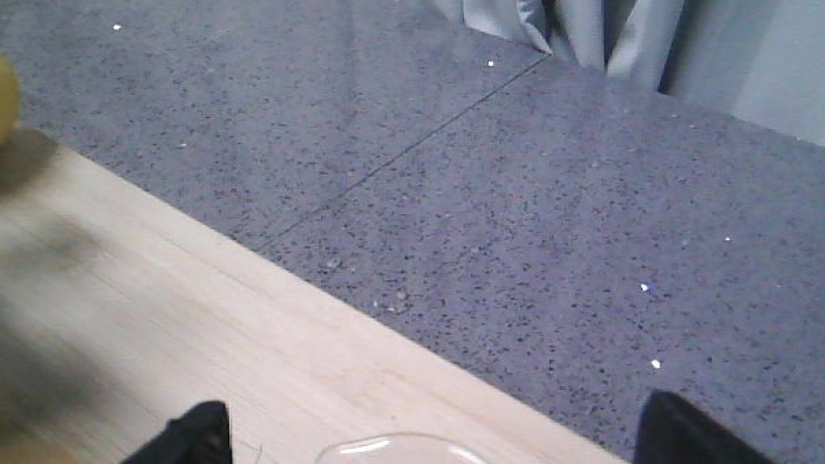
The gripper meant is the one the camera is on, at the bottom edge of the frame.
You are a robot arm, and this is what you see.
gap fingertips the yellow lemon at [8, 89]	27.7 centimeters
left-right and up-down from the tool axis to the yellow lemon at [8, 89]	left by 18.5 centimeters, up by 3.8 centimeters
